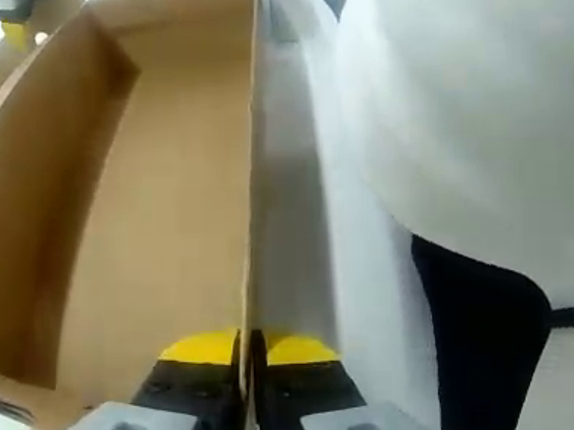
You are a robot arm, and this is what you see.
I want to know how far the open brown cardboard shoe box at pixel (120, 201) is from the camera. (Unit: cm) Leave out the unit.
19.0

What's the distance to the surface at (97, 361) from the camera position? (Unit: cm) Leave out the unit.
14.4

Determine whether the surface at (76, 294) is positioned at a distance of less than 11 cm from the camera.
No

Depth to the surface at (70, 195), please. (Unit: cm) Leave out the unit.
18.9

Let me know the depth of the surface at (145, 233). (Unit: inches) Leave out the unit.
7.1

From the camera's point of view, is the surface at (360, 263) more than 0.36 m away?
No

